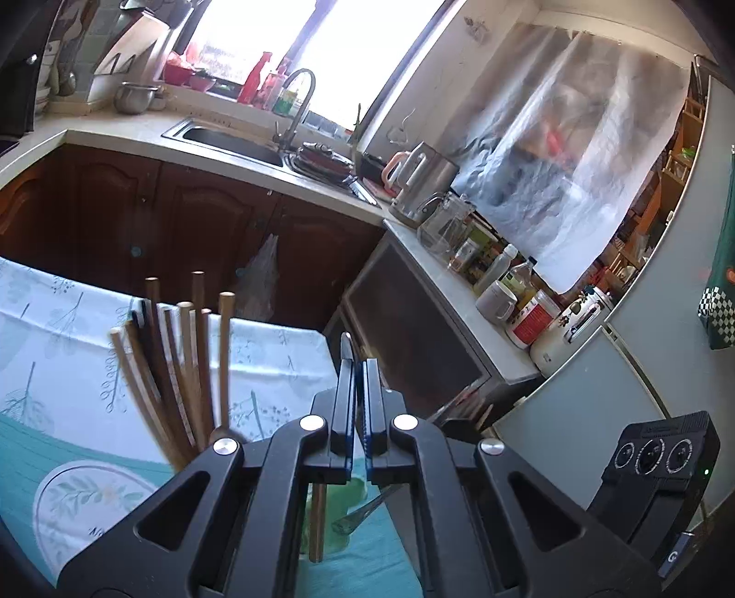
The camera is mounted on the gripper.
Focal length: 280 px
Would you say the point at (566, 287) sits under 40 cm away from the camera?
1: No
2: Yes
1: No
Would you say the point at (289, 446) sits under 4 cm away from the camera?
1: Yes
2: No
2: No
Would you say the point at (489, 333) sits under 200 cm away from the camera?
1: Yes
2: No
1: Yes
